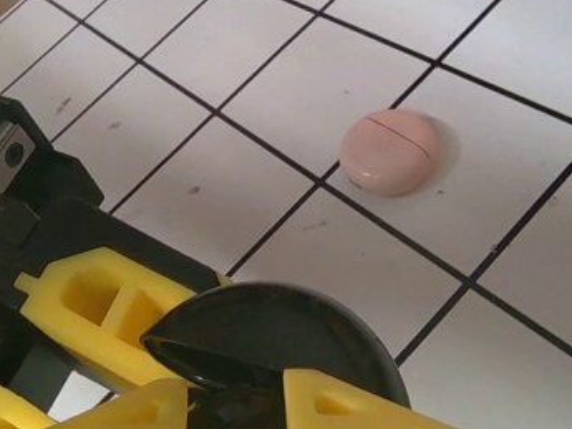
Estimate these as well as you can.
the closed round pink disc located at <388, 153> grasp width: 6 centimeters
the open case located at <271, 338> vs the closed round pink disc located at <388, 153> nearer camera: the open case
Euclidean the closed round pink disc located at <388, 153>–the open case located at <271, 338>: 25 centimeters
